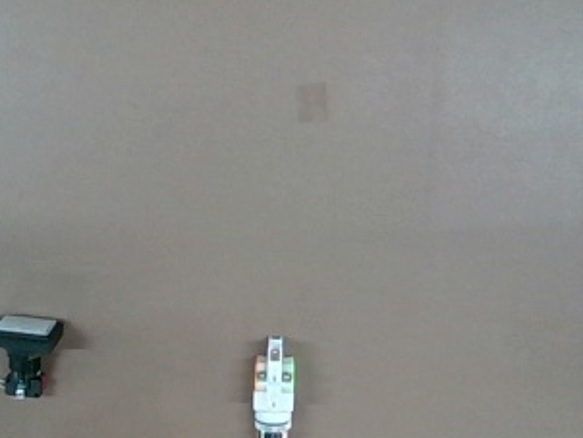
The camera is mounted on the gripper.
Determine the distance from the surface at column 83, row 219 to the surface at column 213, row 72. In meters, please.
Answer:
0.151 m.
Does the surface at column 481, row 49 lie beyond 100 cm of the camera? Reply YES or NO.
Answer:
NO.
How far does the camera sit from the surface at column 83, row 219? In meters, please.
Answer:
0.580 m.
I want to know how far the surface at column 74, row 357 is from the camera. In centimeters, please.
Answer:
59.2 cm.
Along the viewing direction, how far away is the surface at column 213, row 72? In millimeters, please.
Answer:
569 mm.
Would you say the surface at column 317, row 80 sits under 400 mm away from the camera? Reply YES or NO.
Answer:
NO.
